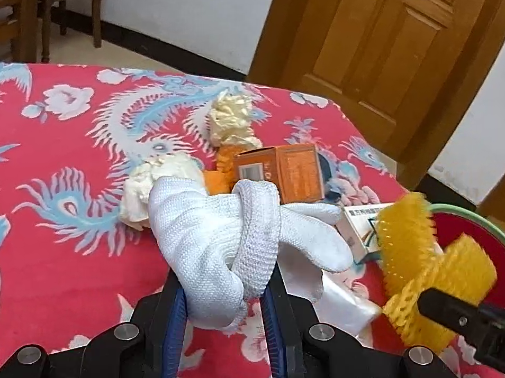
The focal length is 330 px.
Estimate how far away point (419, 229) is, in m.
0.197
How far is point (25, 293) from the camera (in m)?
0.165
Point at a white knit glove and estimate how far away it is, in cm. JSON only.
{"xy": [222, 244], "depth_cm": 11.0}
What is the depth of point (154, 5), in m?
1.530
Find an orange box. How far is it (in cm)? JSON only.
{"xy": [292, 168], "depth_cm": 22.3}
